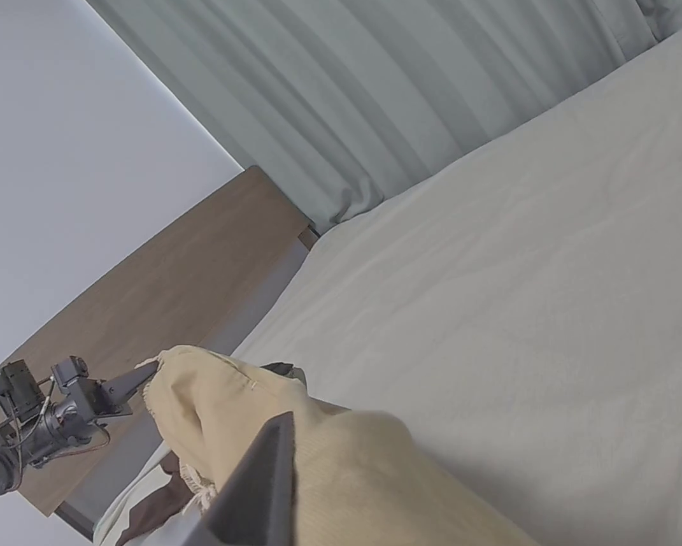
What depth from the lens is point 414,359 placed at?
0.49 metres

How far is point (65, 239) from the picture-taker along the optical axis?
901mm

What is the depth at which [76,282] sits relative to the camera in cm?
89.5

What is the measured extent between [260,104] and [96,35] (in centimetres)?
102.5

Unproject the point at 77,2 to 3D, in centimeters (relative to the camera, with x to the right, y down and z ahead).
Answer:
(-139.0, -145.5, 107.5)

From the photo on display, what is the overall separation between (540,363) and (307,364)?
0.47 m

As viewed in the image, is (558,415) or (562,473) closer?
(562,473)

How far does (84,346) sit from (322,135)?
115.6 centimetres

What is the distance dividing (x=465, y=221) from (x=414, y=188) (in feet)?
1.69

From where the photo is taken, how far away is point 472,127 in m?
1.04

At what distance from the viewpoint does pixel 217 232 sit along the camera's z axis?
123.2cm

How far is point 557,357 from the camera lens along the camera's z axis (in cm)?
32.4

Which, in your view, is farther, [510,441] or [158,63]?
[158,63]

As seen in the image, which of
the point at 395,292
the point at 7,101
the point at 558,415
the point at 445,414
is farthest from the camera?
the point at 7,101

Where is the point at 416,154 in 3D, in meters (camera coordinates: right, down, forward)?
(0.286, -0.434, 1.177)

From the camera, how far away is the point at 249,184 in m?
1.42

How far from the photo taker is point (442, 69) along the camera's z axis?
0.93 m

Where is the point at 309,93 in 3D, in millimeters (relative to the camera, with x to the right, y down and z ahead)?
(-108, -683, 1153)

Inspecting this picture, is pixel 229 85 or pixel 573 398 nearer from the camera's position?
pixel 573 398

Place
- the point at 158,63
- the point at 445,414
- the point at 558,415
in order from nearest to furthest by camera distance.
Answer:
the point at 558,415, the point at 445,414, the point at 158,63

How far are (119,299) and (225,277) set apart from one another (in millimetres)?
396

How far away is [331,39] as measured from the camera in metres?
0.98

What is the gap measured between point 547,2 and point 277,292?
1391 millimetres
